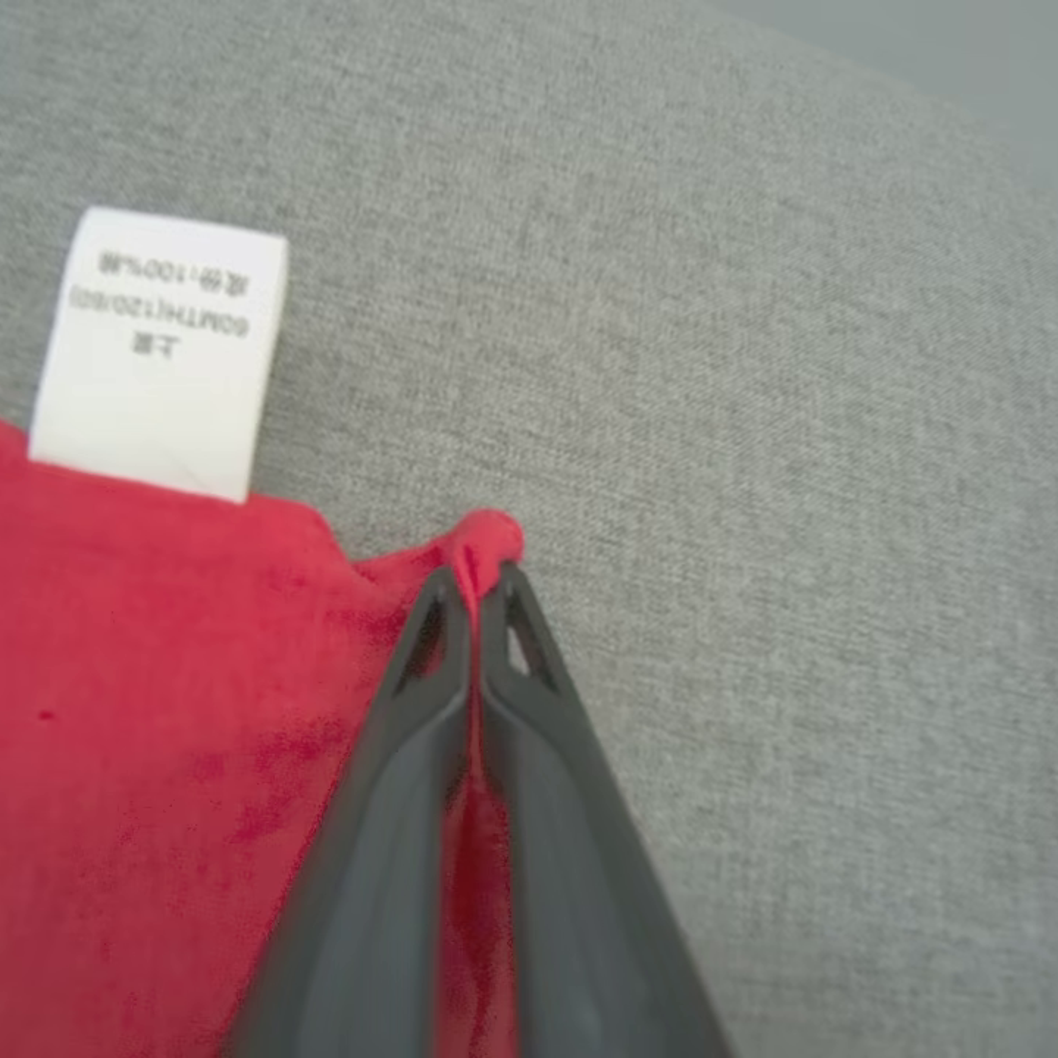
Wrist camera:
Question: How wide do my fingers need to spread to hold the white care label at 174,284?
Answer: Approximately 2.6 cm.

